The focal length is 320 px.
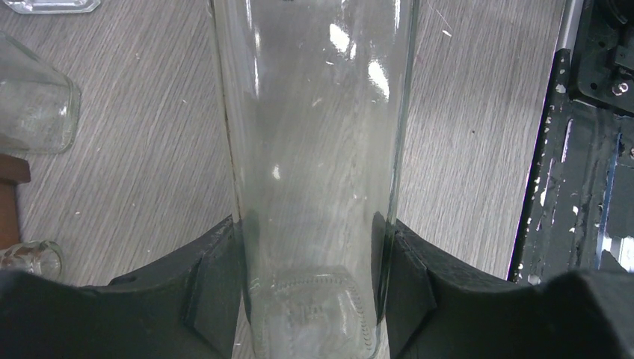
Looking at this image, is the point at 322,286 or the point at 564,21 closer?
the point at 322,286

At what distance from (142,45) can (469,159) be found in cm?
26.0

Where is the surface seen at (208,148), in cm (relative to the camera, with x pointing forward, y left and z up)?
(22.9, 7.7, 2.4)

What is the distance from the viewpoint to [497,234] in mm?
245

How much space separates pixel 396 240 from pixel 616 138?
0.280 metres

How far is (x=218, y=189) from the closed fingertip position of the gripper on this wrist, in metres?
0.102

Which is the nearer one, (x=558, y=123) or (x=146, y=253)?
(x=146, y=253)

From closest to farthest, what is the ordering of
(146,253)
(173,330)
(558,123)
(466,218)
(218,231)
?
(173,330)
(218,231)
(146,253)
(466,218)
(558,123)

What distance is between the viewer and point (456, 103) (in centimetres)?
25.7

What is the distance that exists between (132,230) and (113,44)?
0.445ft

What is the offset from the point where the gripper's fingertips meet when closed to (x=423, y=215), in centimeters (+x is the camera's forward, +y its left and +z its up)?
(9.1, -8.2, -0.8)

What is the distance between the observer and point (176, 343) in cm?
6.6

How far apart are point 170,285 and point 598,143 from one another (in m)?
0.334

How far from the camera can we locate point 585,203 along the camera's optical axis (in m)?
0.255

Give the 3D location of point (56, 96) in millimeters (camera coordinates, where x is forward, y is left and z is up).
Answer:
(215, 175, 57)

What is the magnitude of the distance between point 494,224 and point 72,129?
31.0 cm

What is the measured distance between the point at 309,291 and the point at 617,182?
0.285 m

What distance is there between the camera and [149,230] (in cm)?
21.6

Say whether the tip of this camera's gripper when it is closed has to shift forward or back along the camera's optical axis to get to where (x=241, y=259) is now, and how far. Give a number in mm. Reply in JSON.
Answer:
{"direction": "back", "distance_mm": 28}

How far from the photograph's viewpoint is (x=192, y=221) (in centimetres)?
22.0

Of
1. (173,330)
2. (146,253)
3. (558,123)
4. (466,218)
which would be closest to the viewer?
(173,330)

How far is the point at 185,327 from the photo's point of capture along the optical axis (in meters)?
0.069

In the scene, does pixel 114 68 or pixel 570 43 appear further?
pixel 570 43

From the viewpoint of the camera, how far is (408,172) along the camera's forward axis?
244 mm

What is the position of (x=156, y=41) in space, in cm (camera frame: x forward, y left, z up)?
(23.6, 11.8, 10.3)

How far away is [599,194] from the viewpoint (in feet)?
0.845

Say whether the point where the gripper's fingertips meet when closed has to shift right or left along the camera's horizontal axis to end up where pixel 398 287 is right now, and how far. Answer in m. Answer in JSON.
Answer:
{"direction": "right", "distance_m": 0.026}
